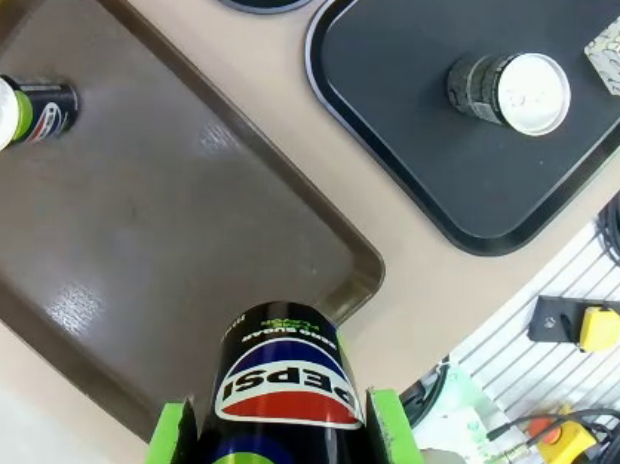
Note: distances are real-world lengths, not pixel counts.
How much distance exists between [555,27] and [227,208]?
1.052ft

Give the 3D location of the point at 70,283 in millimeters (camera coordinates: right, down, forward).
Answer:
(-213, 45, 445)

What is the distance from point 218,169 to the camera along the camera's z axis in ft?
1.394

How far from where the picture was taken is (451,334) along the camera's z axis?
48.7 cm

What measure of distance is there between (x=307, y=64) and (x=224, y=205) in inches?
5.17

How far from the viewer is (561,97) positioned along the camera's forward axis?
310 mm

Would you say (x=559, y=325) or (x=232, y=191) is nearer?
(x=232, y=191)

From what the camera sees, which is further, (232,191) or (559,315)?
(559,315)

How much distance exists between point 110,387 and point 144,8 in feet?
1.129

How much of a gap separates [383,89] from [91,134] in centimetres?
23.7

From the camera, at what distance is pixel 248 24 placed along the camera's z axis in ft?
1.288

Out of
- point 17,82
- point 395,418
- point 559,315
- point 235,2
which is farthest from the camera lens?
point 559,315

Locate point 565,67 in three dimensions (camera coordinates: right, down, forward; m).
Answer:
(0.223, -0.144, 0.417)

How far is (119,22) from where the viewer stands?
15.04 inches

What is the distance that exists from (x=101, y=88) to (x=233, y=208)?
14.6 centimetres

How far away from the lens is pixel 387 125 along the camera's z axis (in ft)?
1.389

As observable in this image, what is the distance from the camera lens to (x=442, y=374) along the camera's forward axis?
640 mm

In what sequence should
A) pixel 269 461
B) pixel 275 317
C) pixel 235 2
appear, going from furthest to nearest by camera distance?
1. pixel 235 2
2. pixel 275 317
3. pixel 269 461

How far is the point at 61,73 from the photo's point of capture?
39.0 centimetres

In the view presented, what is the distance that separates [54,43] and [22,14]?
1.55 inches

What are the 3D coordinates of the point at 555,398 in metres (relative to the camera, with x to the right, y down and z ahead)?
(0.361, 0.236, 0.703)

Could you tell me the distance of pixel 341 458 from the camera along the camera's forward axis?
11.6 centimetres
